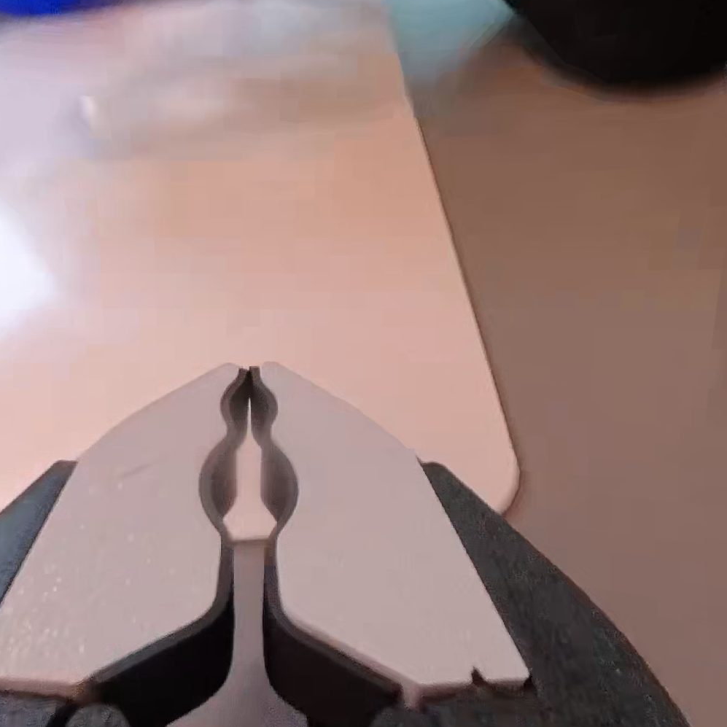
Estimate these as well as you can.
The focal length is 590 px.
<question>Find the distance between the spot at pixel (585, 641) and the camera.</question>
<answer>About 0.073 m</answer>
<question>What's the distance to the spot at pixel (343, 212) from the camera position?</question>
<answer>About 0.257 m</answer>
<question>The spot at pixel (4, 572) further away than the spot at pixel (16, 423)? Write 1 for yes and 0 for no.</question>
<answer>0</answer>
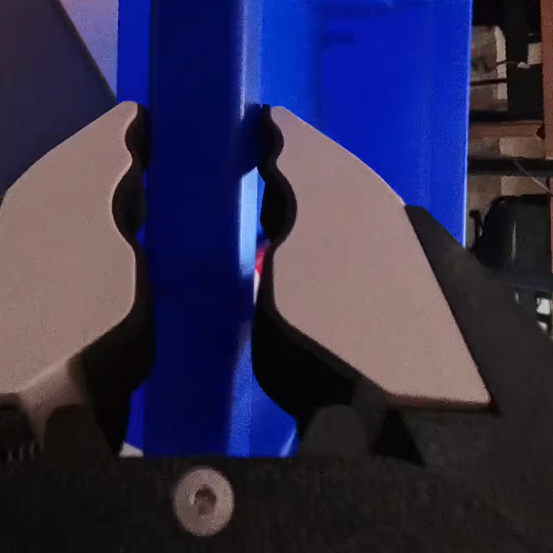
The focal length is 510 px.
<question>Find the distance between the spot at pixel (326, 439) and the camera.</question>
<answer>About 0.066 m</answer>
<question>What's the distance to the spot at pixel (9, 60) from the camera position?</question>
<answer>About 0.172 m</answer>
<question>The spot at pixel (480, 340) further away than the spot at pixel (396, 531)? Write 1 for yes and 0 for no.</question>
<answer>1</answer>
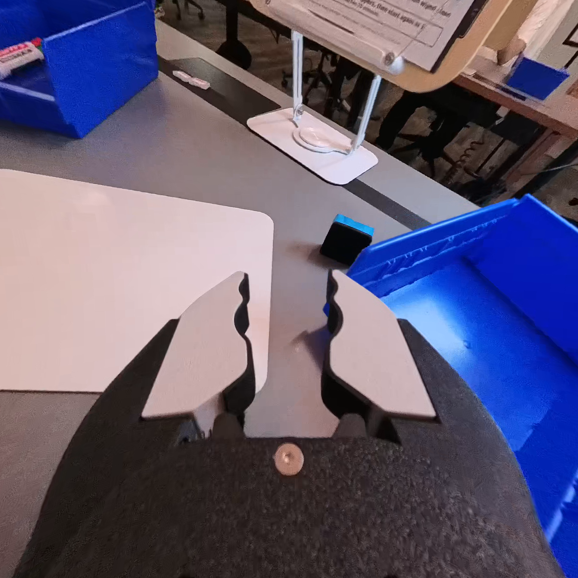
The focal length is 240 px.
<question>Find the distance between the spot at pixel (407, 151) and the camera.</question>
<answer>About 2.140 m</answer>
<question>What's the distance to the spot at pixel (69, 486) from the camera position?</question>
<answer>About 0.049 m</answer>
<question>The spot at pixel (545, 243) further away than the spot at pixel (483, 122)? Write 1 for yes and 0 for no.</question>
<answer>0</answer>
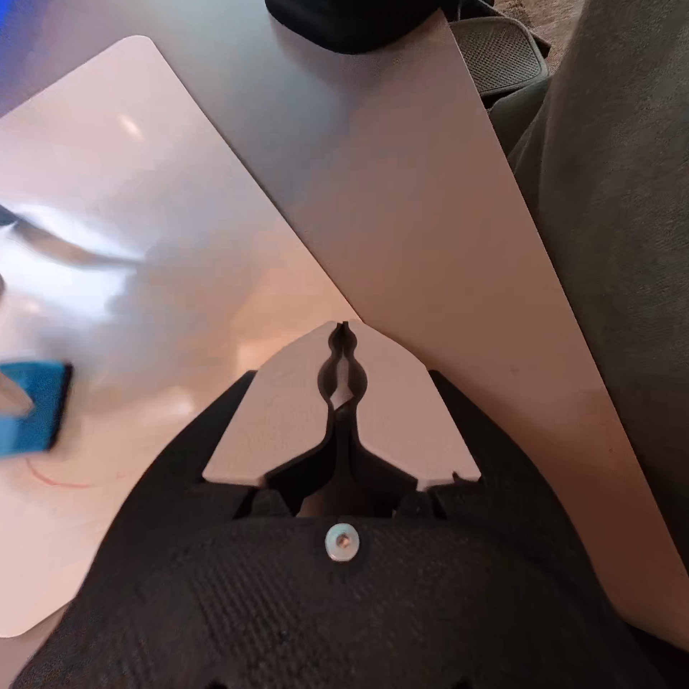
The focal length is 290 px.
<question>Find the distance between the spot at pixel (437, 353) and the camera.</question>
<answer>About 0.141 m</answer>
<question>What's the distance to the spot at pixel (655, 11) from the camera position?</question>
<answer>About 0.105 m</answer>
<question>The spot at pixel (468, 382) further away than the spot at pixel (375, 399)? Write 1 for yes and 0 for no.</question>
<answer>1</answer>
